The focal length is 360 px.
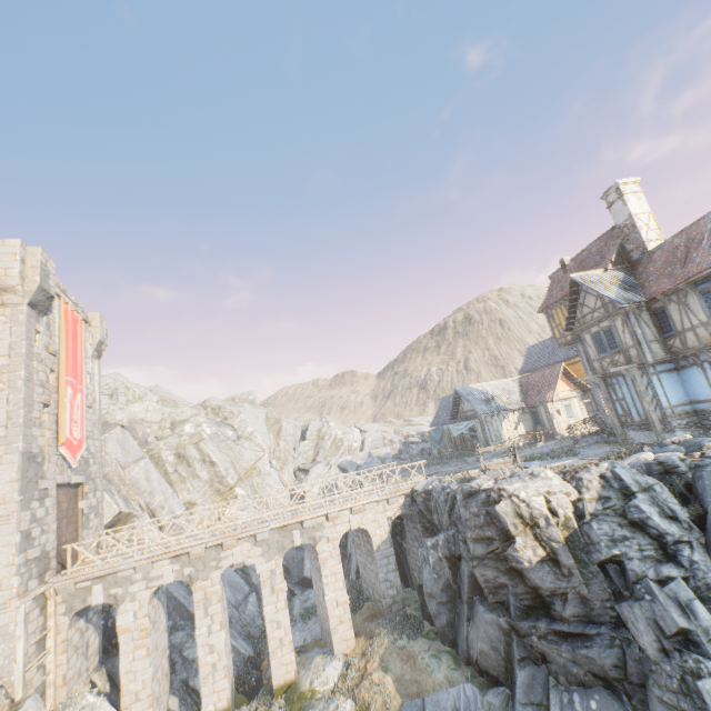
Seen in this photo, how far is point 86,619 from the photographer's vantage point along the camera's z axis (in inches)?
658

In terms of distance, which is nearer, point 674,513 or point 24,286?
point 674,513

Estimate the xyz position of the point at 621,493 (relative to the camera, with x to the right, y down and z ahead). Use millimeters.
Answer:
(9274, 4821, 12391)

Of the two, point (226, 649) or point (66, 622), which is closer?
point (66, 622)

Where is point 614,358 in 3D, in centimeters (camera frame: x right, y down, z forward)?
(1441, 15, 1975)

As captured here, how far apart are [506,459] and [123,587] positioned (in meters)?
18.1

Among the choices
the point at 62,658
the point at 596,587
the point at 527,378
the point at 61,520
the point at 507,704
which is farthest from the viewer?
the point at 527,378

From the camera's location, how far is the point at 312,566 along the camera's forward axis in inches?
821

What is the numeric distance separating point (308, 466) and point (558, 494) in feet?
94.3

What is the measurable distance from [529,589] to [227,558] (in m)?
13.4

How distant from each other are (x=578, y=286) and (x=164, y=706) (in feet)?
101

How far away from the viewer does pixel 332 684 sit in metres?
16.1

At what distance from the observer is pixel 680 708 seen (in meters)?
9.24

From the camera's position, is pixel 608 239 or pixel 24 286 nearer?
pixel 24 286

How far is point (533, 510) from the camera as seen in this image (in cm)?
1296

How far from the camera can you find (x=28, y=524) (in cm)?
1415

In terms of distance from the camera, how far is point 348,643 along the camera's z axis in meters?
17.7

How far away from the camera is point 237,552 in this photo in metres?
17.4

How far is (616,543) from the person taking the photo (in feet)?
37.4

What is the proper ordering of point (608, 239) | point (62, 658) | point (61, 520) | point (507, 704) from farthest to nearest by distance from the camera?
point (608, 239)
point (61, 520)
point (62, 658)
point (507, 704)

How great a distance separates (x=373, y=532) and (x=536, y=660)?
904 centimetres

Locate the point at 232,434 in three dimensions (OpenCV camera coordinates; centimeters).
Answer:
(-1280, 828, 3706)

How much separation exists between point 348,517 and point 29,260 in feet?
65.6
